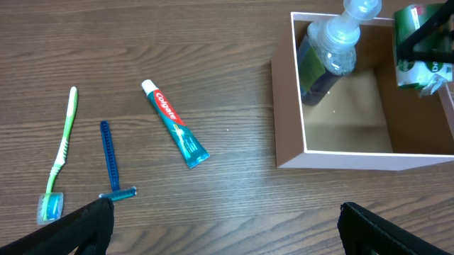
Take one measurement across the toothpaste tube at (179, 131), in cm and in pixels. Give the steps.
Physical span ≈ 14.6 cm
Edge pixels: (145, 80), (200, 162)
Span in pixels = √((200 − 145)² + (162 − 80)²) = 99 px
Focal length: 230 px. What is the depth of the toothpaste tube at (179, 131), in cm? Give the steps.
Depth = focal length × physical span / span in pixels = 230 × 14.6 / 99 = 33.9 cm
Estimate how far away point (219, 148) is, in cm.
33.3
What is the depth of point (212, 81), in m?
0.37
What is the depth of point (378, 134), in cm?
35.5
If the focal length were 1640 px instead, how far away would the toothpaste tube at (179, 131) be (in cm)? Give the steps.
Depth = focal length × physical span / span in pixels = 1640 × 14.6 / 99 = 241.9 cm
